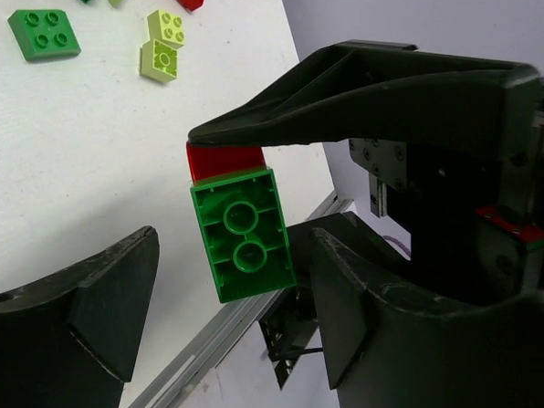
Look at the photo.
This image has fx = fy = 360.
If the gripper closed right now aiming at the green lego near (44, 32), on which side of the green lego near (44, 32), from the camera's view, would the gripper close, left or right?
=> Right.
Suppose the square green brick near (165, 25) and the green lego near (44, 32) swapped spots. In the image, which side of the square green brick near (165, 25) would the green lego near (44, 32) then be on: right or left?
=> Right.
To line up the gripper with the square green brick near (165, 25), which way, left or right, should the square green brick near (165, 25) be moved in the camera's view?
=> Right.
